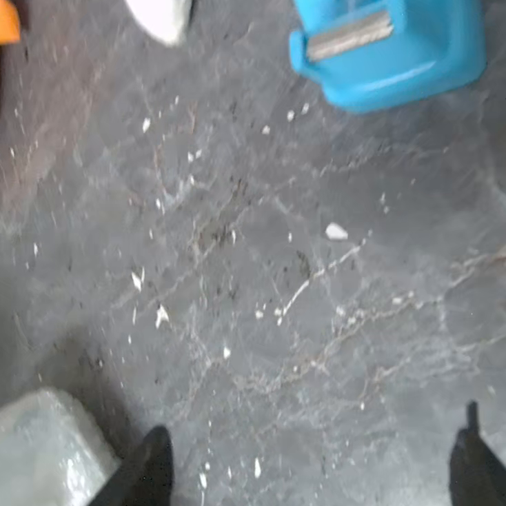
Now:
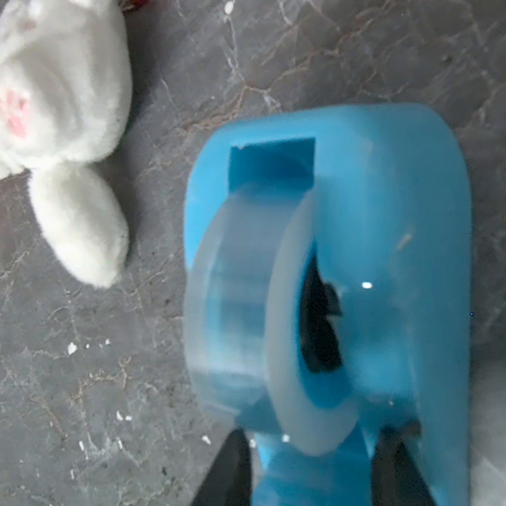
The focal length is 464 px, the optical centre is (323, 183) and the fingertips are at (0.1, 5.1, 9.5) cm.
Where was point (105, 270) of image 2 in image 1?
[175, 17]
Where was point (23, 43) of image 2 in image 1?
out of view
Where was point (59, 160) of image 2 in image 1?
out of view
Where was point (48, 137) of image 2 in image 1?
out of view
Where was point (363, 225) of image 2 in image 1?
out of view
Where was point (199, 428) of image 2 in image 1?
[259, 122]
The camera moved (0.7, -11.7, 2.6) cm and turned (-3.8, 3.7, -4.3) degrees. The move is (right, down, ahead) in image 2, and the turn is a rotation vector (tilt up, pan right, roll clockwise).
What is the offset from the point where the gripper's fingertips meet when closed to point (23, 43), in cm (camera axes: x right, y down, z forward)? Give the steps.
In image 1: out of view, so can't triangulate
Estimated depth ~ 14.6 cm
Right of the camera ~ -9.4 cm
Down from the camera ~ -4.1 cm
From the fingertips = (right, down, depth) - fingertips = (-9.4, -4.1, 14.6) - (0.1, 5.1, 9.5) = (-9.5, -9.2, 5.1) cm
Between the fingers? no
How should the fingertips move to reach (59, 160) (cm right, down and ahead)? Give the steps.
In image 1: out of view, so can't triangulate
Estimated depth ~ 16.0 cm
Right of the camera = (x - centre x) * depth / focal length = (59 - 323) * 16.0 / 464 = -9.1 cm
Down from the camera = (y - centre y) * depth / focal length = (160 - 183) * 16.0 / 464 = -0.8 cm
From the fingertips = (right, down, depth) - fingertips = (-9.1, -0.8, 16.0) - (0.1, 5.1, 9.5) = (-9.2, -5.9, 6.5) cm
Between the fingers? no
